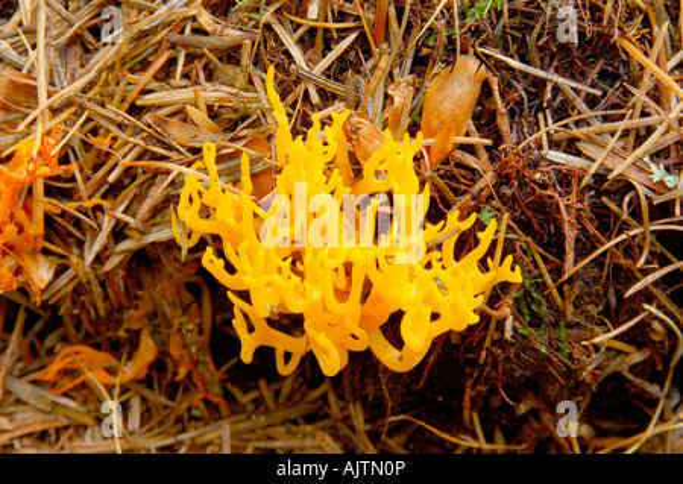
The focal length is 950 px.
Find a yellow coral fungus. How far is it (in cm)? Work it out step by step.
Position in the image: (337, 254)
Opposite edges: (182, 196), (480, 302)
Size in the image = sqrt((480 - 182)**2 + (302 - 196)**2) = 316 px
Real size ~ 5.1 cm
Depth = focal length * real size / size in the image = 950 * 5.1 / 316 = 15.3 cm
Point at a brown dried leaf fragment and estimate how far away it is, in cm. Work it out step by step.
Position in the image: (451, 105)
Opposite edges: (430, 166), (469, 56)
Size in the image = sqrt((469 - 430)**2 + (166 - 56)**2) = 117 px
Real size ~ 2.1 cm
Depth = focal length * real size / size in the image = 950 * 2.1 / 117 = 17.1 cm
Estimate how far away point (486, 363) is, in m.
0.178
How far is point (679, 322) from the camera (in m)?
0.182
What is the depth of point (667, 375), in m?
0.190
